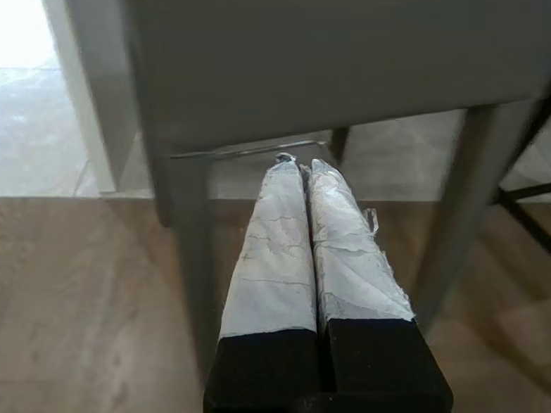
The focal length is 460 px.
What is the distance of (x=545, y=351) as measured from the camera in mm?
834

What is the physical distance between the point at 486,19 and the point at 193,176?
266mm

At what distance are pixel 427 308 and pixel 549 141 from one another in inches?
33.88

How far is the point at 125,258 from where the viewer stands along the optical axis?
0.934 meters

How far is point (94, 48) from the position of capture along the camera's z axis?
889 mm

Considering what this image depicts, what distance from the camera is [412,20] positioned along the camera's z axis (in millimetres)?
336

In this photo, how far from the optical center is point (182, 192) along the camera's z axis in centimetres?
39.5

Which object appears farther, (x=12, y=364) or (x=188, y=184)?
(x=12, y=364)

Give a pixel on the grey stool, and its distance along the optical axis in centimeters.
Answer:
(331,32), 32.4 centimeters

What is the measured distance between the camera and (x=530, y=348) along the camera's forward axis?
0.838 m

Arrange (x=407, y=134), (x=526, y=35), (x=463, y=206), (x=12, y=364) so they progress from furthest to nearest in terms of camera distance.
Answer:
(x=407, y=134), (x=12, y=364), (x=463, y=206), (x=526, y=35)

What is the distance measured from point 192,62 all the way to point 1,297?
77.1cm

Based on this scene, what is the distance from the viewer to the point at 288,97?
1.163ft

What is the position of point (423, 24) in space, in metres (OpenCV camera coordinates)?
(0.111, -0.137, 0.342)

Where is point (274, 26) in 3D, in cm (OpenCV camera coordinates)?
(-0.1, -12.2, 30.6)

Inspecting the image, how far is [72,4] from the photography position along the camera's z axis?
776 millimetres

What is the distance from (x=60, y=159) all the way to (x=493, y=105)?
40.79 inches

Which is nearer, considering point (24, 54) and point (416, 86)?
point (416, 86)
